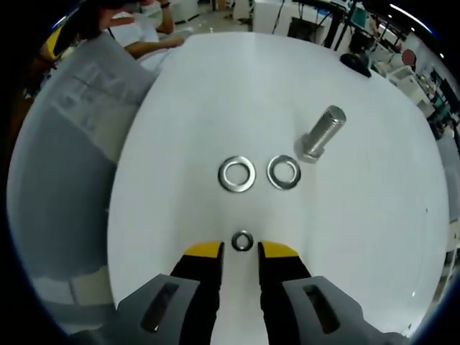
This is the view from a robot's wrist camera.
**Guess how far the small washer @ x=242, y=241 is from the lens. (Unit: inches) Spell it out.**
Five inches.

